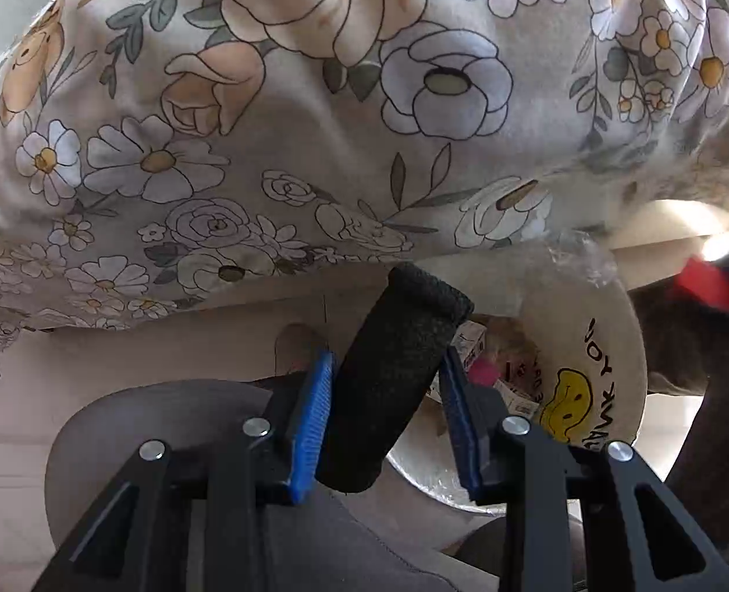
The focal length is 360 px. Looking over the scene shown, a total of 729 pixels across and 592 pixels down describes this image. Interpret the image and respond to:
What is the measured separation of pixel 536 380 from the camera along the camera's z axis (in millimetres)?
444

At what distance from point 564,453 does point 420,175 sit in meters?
0.127

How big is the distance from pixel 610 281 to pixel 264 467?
11.99 inches

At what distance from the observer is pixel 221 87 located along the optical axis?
0.370 feet

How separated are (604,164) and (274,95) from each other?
172 millimetres

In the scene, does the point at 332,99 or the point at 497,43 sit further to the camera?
the point at 332,99

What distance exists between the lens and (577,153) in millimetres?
142

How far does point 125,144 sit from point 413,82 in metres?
0.133

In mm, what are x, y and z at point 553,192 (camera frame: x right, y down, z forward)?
(114, -62, 188)

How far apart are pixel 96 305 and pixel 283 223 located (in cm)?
21.2

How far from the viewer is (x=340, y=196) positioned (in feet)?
0.586

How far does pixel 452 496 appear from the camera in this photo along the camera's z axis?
235 millimetres

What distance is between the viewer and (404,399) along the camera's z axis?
0.114 metres

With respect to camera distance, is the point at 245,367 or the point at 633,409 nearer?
the point at 633,409

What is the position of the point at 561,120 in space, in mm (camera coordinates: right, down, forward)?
(85, -76, 124)

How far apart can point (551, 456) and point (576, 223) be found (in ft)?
0.724

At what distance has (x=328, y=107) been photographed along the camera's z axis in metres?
0.127

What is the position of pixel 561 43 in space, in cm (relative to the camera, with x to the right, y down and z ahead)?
(7.8, -10.1, 10.0)

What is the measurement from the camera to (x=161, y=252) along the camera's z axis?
0.777 feet

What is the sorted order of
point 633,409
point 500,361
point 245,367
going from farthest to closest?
point 245,367 → point 500,361 → point 633,409

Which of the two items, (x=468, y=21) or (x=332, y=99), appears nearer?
(x=468, y=21)

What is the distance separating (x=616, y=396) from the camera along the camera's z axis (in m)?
0.272

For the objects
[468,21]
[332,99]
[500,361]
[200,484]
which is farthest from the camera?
[500,361]
